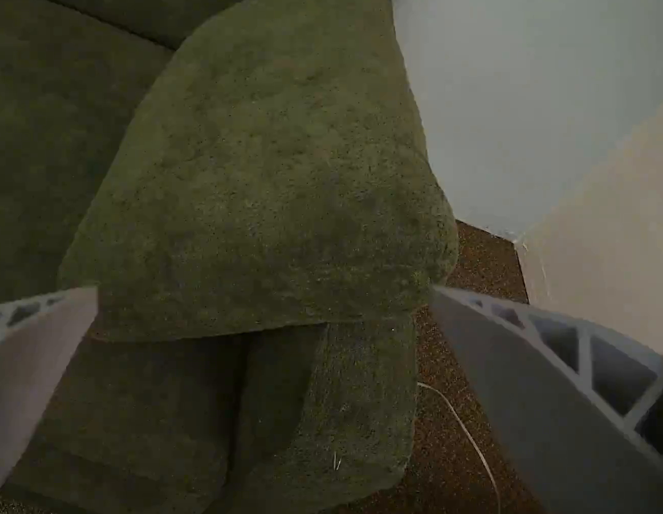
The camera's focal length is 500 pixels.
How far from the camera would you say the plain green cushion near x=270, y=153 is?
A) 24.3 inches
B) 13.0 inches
B
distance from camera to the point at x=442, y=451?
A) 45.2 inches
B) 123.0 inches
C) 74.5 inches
A
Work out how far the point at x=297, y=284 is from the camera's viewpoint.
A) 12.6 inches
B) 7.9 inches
A
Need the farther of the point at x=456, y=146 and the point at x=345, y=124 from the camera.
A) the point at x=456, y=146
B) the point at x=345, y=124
A
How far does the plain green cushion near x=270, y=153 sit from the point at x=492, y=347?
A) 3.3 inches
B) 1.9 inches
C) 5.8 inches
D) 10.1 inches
D
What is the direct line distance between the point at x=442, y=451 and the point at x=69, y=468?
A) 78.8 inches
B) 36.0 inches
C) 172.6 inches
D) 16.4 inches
B
